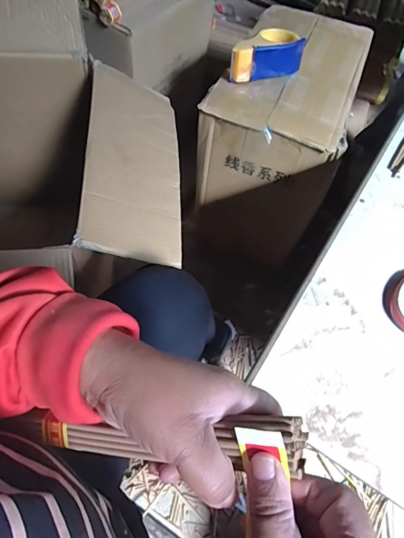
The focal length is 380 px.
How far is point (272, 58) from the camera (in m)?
0.696
